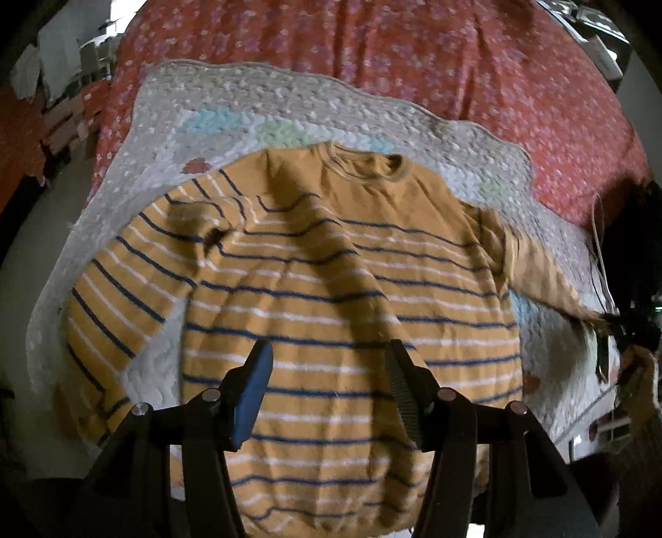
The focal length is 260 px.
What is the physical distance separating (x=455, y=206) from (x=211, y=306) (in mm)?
355

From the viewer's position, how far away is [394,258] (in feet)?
0.85

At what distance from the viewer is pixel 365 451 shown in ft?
0.53

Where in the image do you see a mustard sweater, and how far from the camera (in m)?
(331, 286), 0.218 m

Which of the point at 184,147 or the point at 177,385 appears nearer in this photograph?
the point at 177,385

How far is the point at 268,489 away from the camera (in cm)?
14.0

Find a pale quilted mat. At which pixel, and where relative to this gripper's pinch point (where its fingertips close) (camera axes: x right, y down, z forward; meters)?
(257,104), offset (-0.115, -0.316, 0.198)

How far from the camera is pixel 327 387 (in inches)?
7.00

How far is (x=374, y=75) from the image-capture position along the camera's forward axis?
32.6 centimetres

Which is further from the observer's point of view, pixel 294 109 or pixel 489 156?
pixel 489 156

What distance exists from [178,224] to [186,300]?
0.280ft

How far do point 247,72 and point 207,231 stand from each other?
32.1 cm

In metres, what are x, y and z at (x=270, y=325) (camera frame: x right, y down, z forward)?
(-0.045, 0.036, 0.190)

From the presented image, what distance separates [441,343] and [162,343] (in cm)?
24.0

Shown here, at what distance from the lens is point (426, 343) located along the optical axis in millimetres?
209

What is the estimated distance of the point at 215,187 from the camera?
278mm

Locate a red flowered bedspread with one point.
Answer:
(414, 54)

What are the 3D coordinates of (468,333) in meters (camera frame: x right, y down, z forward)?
(0.141, 0.056, 0.225)

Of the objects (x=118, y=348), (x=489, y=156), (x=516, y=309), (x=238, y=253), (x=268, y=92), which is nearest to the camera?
(x=118, y=348)

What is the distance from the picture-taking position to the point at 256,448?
15.1 centimetres
